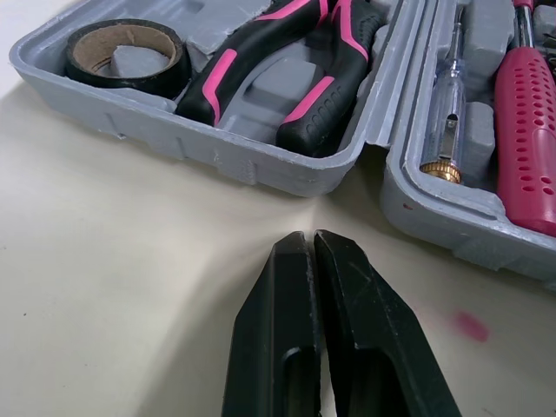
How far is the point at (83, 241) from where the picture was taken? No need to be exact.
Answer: 10 cm
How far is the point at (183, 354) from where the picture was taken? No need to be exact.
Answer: 8 cm
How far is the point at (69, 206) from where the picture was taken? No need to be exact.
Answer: 10 cm
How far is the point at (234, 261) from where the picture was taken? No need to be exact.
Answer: 10 cm
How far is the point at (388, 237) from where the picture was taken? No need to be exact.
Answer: 10 cm
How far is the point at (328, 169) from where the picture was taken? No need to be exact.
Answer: 9 cm
